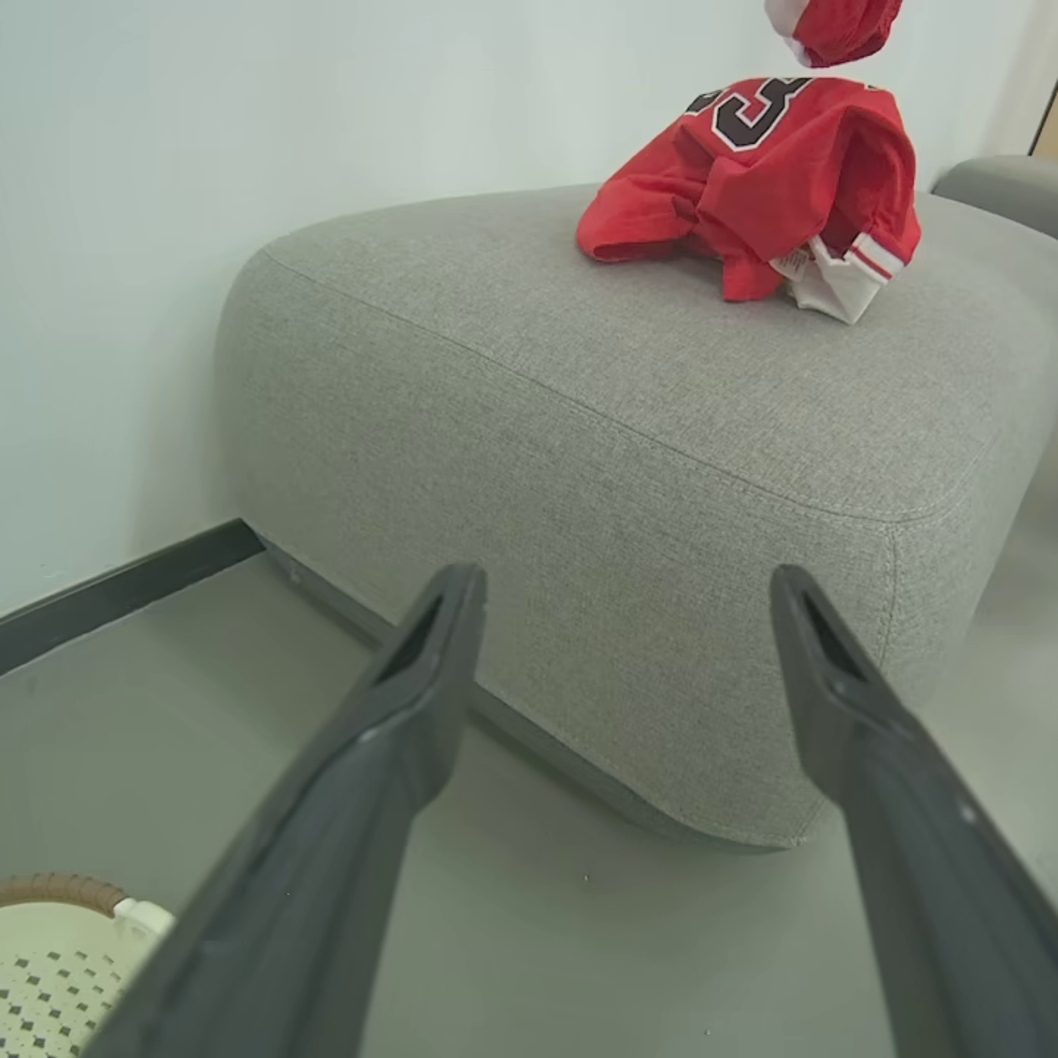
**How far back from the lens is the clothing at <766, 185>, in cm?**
41.9 cm

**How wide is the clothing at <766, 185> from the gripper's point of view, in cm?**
13.5 cm

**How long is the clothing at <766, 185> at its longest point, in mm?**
198 mm

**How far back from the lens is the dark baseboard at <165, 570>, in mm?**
642 mm

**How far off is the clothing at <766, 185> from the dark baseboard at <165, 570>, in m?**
0.597 m

